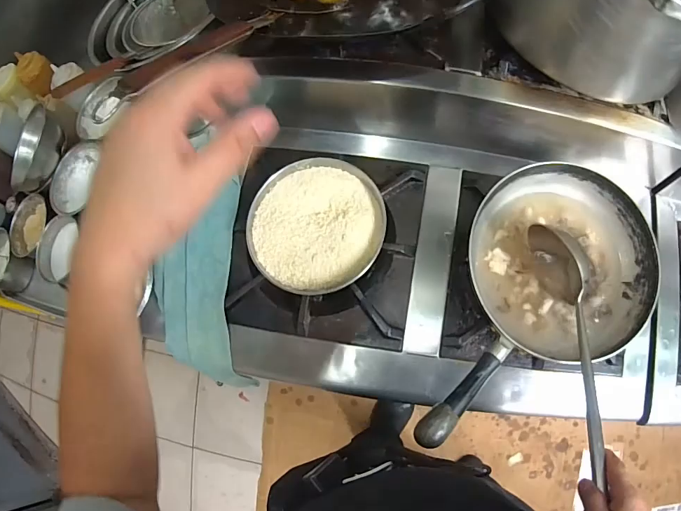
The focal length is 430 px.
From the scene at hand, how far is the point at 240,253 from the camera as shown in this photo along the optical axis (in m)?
0.676

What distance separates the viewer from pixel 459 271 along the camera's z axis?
2.046 ft

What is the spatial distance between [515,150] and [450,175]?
11.5 centimetres

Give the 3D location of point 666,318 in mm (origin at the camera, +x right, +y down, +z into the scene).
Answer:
(538, 100, 562)

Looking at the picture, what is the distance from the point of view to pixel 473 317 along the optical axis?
0.605 m

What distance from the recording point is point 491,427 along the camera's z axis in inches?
47.65

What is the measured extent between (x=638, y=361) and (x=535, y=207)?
1.008ft

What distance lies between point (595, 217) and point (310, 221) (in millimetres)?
432

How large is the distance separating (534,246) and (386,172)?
262 mm

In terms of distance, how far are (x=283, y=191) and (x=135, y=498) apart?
477 mm

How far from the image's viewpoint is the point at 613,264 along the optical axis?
558 mm

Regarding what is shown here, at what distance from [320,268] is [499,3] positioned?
0.451 m

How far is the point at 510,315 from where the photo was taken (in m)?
0.569

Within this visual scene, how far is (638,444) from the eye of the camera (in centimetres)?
109.9

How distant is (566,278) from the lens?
551 millimetres

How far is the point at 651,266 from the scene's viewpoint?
501 mm

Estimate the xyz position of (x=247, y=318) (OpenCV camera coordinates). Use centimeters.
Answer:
(-14.3, 9.4, 64.5)

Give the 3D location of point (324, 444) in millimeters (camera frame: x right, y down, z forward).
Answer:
(-62, 568, 1221)
